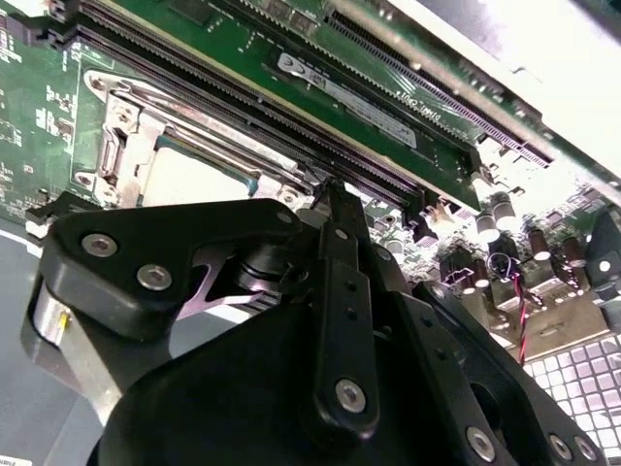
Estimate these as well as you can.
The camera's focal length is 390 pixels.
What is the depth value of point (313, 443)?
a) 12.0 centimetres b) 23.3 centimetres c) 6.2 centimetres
c)
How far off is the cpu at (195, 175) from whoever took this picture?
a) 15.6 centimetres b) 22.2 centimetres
a)
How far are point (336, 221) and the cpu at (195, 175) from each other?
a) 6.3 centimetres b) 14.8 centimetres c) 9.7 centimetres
a)
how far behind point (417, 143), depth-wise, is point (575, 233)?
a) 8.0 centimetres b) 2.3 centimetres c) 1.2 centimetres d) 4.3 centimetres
d)
